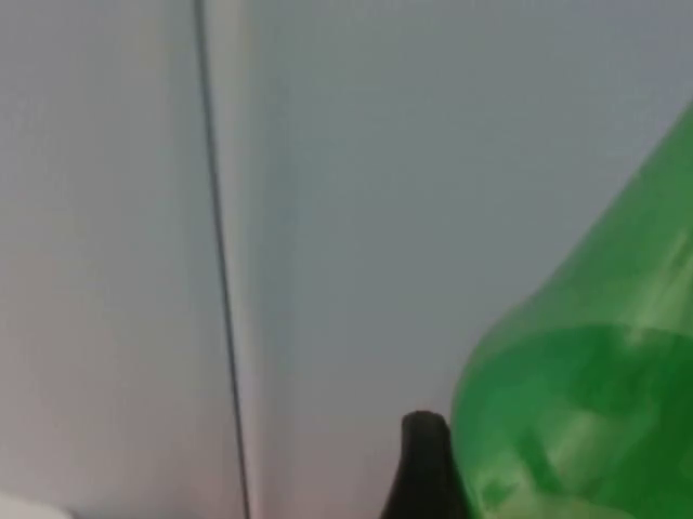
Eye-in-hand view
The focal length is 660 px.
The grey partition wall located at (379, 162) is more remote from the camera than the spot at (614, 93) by 0.034 meters.
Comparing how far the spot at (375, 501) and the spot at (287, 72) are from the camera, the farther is the spot at (375, 501).
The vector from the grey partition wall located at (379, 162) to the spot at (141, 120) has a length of 0.095 meters.
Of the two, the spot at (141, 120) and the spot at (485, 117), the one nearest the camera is the spot at (485, 117).
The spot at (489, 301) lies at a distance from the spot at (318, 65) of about 0.111 meters.
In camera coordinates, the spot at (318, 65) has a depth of 0.229 meters.
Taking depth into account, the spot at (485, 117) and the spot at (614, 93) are 0.040 meters apart.
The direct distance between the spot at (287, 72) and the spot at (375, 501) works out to 0.224 meters.
